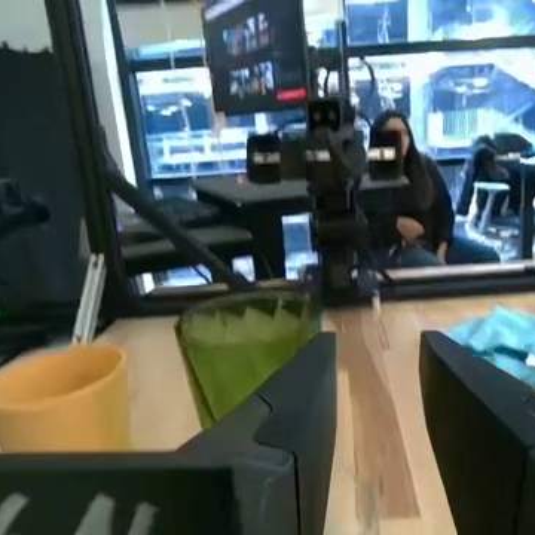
[request] Is it wrong to say that the green tumbler sits right of the orange cup from the camera's point of view?
[reply] No
[request] If you removed whichever of the green tumbler or the orange cup is further left in the image, which would remain?
[reply] The green tumbler
